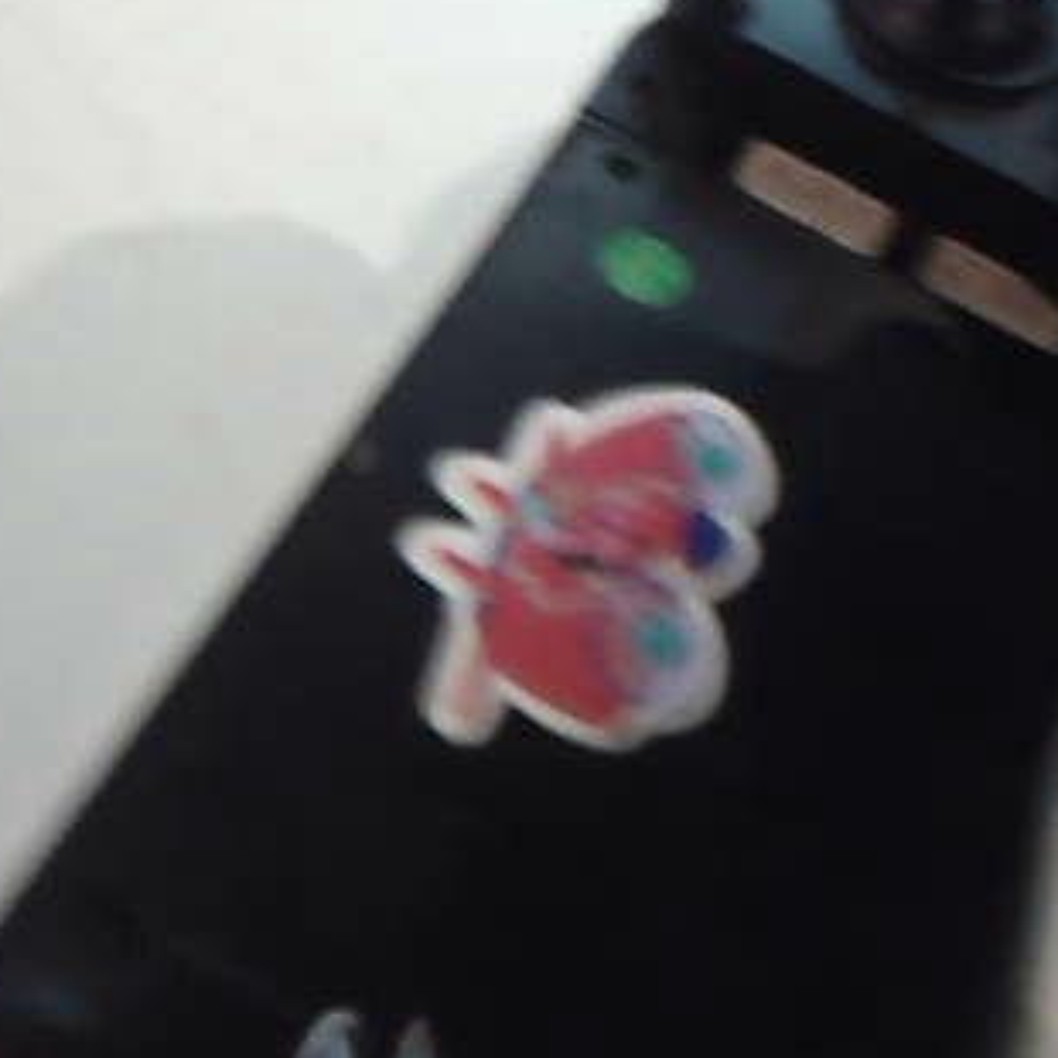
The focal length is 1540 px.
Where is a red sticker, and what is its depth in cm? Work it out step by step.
Location: (595, 564)
Endpoints: (414, 569), (755, 569)
Span in the image = 755 - 414 = 341 px
Actual span: about 3.5 cm
Depth = focal length * actual span / span in the image = 1540 * 3.5 / 341 = 15.8 cm
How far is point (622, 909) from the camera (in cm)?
13.5
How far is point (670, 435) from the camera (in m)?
0.163
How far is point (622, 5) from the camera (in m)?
0.238
